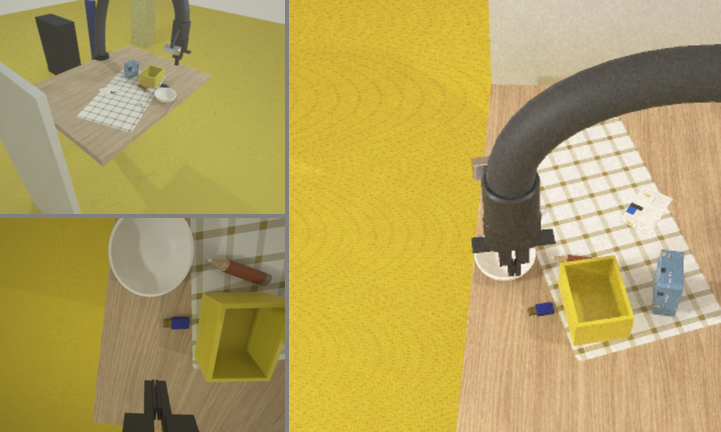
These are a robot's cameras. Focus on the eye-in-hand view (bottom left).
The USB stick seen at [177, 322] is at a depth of 22cm.
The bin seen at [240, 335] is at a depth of 24cm.
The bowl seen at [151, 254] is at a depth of 19cm.
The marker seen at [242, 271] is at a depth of 19cm.
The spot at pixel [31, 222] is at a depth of 81cm.
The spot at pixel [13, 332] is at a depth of 107cm.
